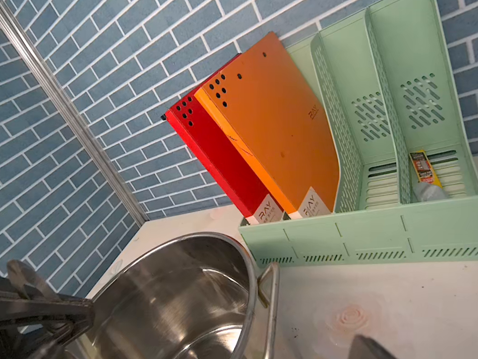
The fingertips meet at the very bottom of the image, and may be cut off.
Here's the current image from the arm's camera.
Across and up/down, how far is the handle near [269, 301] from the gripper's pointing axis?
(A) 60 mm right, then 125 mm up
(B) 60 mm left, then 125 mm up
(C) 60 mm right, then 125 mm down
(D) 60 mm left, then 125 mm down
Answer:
C
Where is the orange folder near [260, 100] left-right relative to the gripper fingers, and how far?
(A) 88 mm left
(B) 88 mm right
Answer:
B
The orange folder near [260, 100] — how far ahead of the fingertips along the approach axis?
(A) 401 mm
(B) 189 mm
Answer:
A
